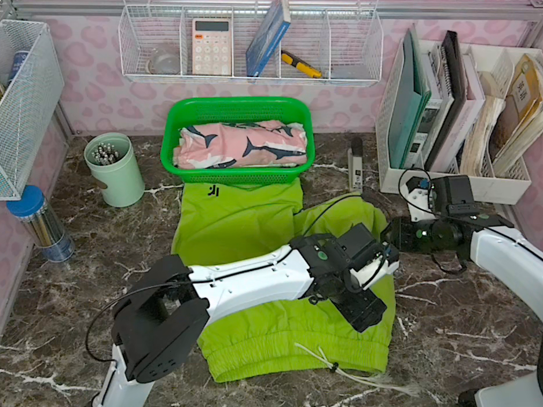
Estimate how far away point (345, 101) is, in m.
1.199
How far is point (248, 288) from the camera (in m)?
0.543
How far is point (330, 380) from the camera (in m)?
0.817
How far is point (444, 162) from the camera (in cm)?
105.1
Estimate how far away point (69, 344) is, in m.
0.868
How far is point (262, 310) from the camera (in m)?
0.887
